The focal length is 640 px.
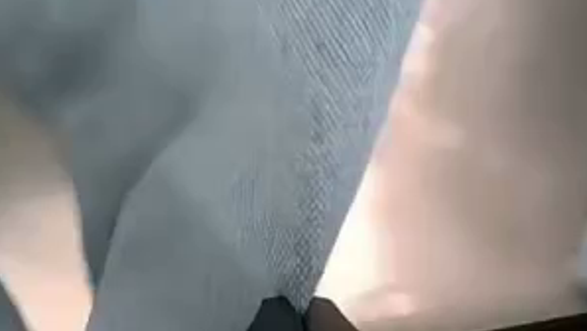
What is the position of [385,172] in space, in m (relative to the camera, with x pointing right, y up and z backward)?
(0.036, -0.003, -0.261)

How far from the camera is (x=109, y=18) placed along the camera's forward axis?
7.87 inches

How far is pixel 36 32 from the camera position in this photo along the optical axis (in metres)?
0.205

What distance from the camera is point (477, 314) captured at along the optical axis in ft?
1.003

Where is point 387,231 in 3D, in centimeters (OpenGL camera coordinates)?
(3.9, -2.9, -27.5)

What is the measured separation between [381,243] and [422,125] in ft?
0.181

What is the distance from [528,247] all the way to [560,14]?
0.338 feet

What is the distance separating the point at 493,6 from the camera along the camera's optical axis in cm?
23.7

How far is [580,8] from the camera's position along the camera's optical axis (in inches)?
9.57

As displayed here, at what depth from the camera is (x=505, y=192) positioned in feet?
0.905

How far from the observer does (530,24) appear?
0.243 meters

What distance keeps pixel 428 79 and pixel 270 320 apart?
0.170 metres

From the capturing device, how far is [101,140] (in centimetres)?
21.2

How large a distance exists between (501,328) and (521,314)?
1.1 centimetres

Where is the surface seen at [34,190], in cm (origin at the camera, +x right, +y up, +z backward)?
(-9.9, -0.9, -23.4)

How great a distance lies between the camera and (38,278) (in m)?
0.251
